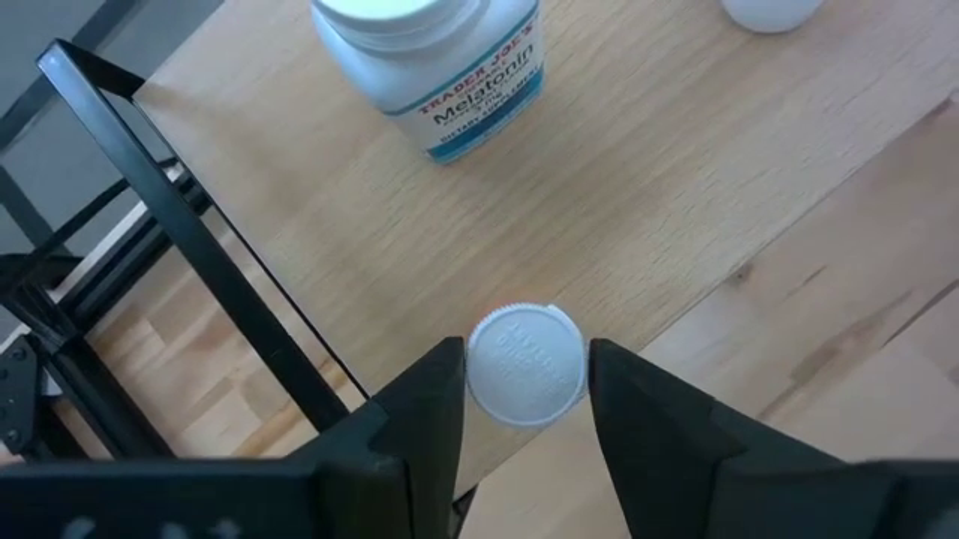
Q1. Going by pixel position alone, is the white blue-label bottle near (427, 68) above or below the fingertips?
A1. above

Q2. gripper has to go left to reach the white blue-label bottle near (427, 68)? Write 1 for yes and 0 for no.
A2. 1

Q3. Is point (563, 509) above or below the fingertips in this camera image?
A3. below

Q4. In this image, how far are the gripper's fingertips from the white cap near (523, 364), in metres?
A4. 0.006 metres

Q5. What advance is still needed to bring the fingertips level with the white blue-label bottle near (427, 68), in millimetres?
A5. 20 millimetres

